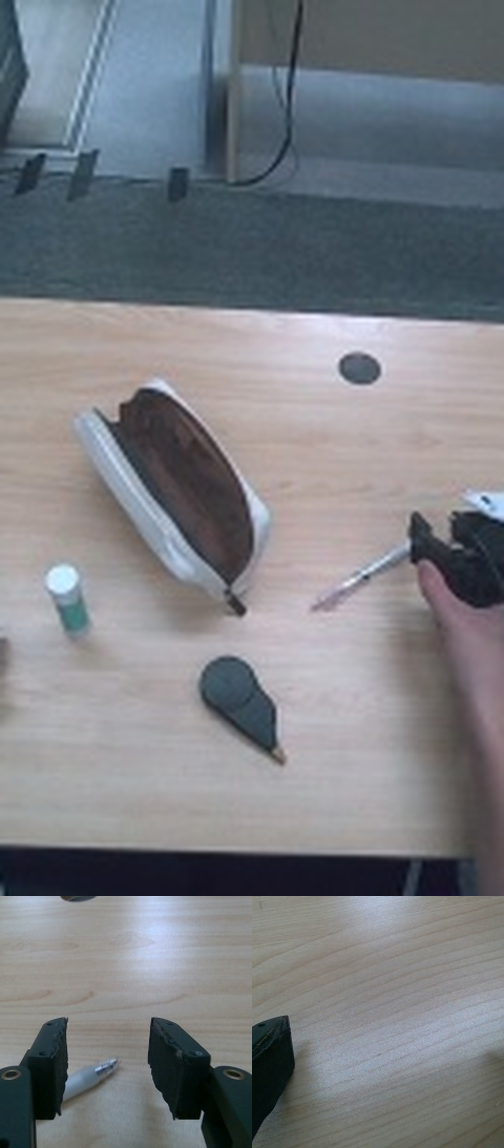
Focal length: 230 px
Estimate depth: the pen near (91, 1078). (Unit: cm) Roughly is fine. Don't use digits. twelve centimetres
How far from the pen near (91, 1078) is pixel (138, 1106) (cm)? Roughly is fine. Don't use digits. three centimetres
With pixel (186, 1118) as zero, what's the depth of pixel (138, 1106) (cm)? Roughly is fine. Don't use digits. four centimetres
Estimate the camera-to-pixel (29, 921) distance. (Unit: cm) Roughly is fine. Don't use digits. twenty-three centimetres
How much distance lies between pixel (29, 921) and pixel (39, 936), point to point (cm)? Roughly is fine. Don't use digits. three centimetres
